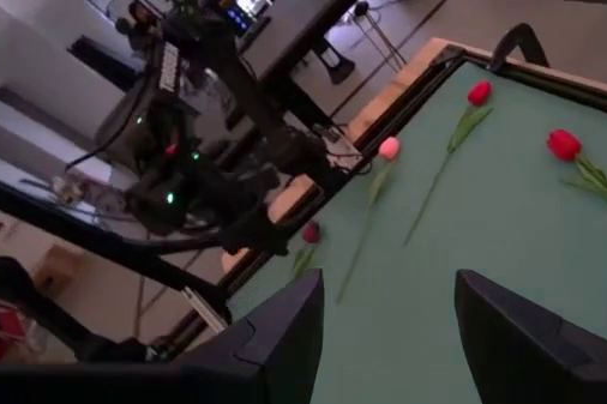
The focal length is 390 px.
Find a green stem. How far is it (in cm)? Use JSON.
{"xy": [444, 163], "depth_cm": 67.2}
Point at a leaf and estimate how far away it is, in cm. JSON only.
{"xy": [474, 119], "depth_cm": 67.6}
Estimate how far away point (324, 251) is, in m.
0.747
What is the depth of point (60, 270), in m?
4.740
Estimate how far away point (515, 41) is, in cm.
68.2
